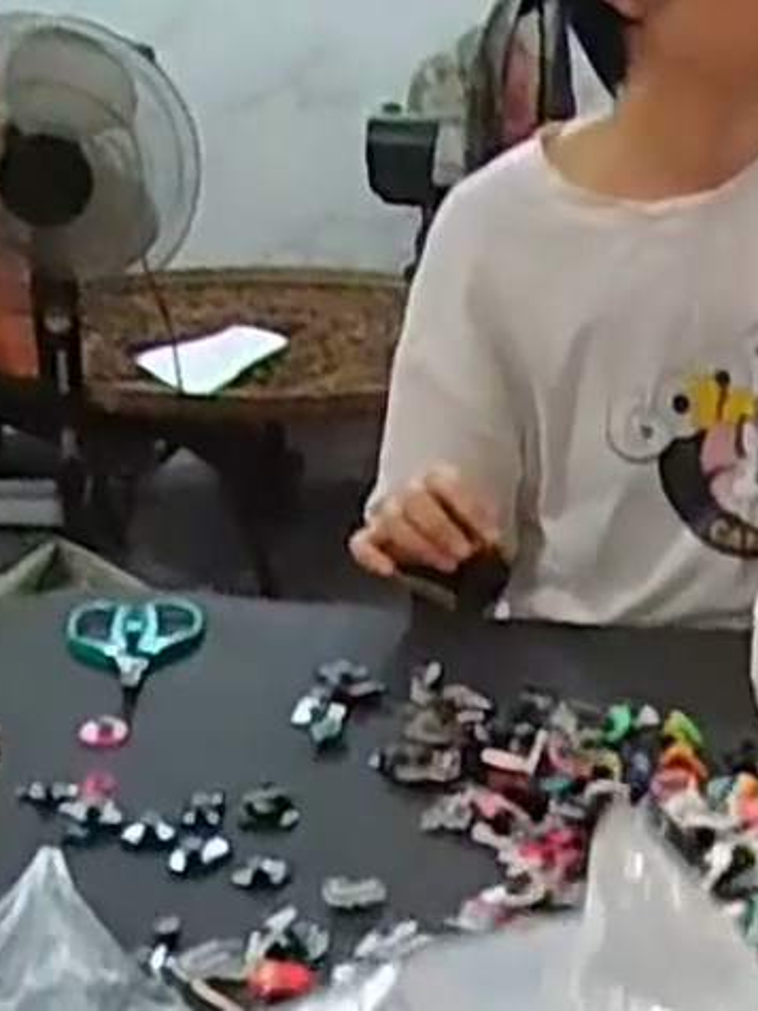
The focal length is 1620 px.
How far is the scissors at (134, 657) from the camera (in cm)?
99.5
